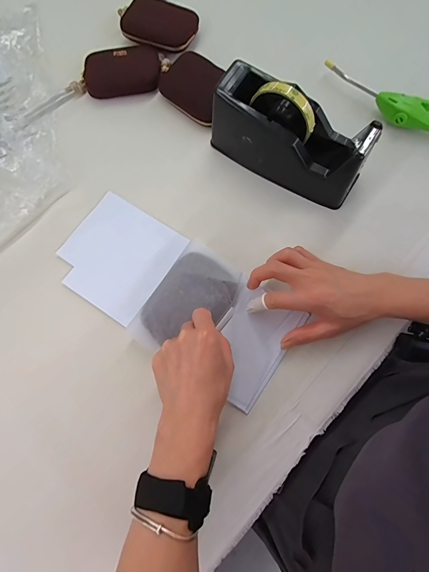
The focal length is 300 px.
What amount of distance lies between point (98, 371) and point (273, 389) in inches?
9.13

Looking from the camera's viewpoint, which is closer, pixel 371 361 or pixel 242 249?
pixel 371 361

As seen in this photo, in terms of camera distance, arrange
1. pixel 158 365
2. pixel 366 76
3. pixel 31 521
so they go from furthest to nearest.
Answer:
pixel 366 76, pixel 31 521, pixel 158 365

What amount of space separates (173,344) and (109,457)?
0.636 ft

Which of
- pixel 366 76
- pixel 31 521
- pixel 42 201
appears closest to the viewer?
pixel 31 521

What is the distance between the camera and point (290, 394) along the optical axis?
355 millimetres

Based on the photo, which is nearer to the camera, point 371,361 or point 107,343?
point 371,361

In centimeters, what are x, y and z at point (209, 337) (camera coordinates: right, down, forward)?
(-0.5, 5.0, 29.1)

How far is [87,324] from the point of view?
414mm

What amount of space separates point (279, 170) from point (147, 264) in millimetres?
215

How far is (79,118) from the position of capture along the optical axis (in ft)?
1.473

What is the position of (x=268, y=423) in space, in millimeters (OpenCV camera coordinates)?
(63, 160, 351)

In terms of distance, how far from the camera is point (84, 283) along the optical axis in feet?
1.291

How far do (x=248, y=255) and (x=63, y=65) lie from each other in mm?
421

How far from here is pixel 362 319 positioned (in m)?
0.320

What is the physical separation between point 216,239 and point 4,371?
31.9 centimetres

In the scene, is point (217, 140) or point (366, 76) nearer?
point (217, 140)

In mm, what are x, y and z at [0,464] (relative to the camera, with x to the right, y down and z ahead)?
(-246, 206, 346)

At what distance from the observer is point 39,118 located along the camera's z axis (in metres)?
0.457

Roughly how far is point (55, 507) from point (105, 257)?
0.301 meters

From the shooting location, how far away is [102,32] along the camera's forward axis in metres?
0.483

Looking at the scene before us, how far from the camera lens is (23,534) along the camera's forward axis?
330mm

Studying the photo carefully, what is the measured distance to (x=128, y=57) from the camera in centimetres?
45.1
